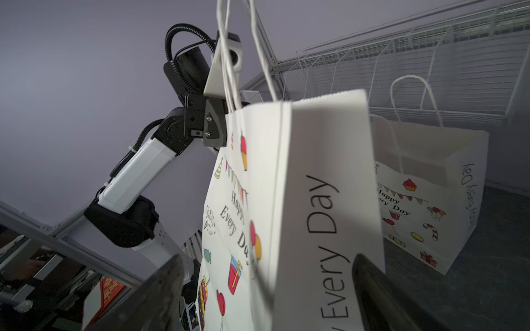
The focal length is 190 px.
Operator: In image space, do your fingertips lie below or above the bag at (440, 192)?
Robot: In the camera image, the fingertips are below the bag at (440, 192).
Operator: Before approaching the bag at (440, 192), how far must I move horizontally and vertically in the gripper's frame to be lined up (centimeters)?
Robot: In the end effector's frame, pointing the fingers straight at the bag at (440, 192) calls for a shift of 25.6 centimeters to the right and 7.4 centimeters down.
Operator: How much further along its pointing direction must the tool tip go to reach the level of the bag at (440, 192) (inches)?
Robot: 6.5 inches more.
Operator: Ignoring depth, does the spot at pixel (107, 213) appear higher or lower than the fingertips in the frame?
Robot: The spot at pixel (107, 213) is higher in the frame.
